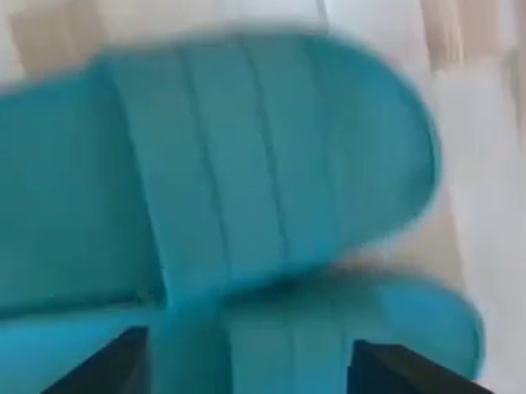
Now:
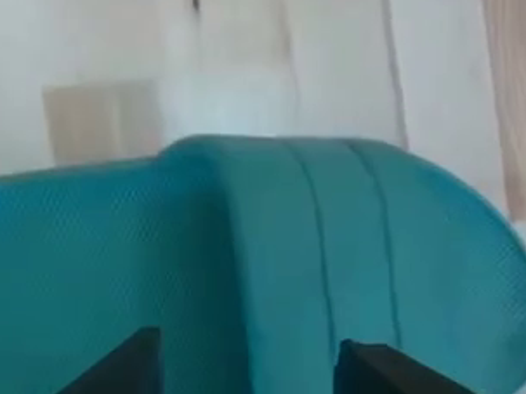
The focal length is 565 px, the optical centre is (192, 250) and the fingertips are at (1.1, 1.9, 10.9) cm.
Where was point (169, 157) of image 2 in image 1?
[91, 72]
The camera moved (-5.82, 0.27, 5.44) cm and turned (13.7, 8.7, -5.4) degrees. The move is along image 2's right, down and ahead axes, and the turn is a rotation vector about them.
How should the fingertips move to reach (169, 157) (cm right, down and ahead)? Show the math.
Match in image 1: (91, 72)
Lens distortion: small
With the camera's turn undone = (91, 72) rotated by (-13.7, -8.7, 5.4) degrees = (17, 196)
Disparity in x = 17 − 169 = -152 px
Pixels from centre = 17 − 192 = -175 px
Depth = (focal length × move right − pixels from centre × move ahead) / disparity = (565 × (-5.82) − (-175) × 5.44) / (-152) = (-3288.3 − (-952)) / (-152) = -2336.3 / (-152) = 15.4 cm
Right of the camera = (x − centre x) × depth / focal length = (169 − 192) × 15.4 / 565 = -0.6 cm
Down from the camera = (y − centre y) × depth / focal length = (157 − 250) × 15.4 / 565 = -2.5 cm
From the fingertips = (right, down, depth) − fingertips = (-0.6, -2.5, 15.4) − (1.1, 1.9, 10.9) = (-1.7, -4.4, 4.5) cm
Between the fingers? no
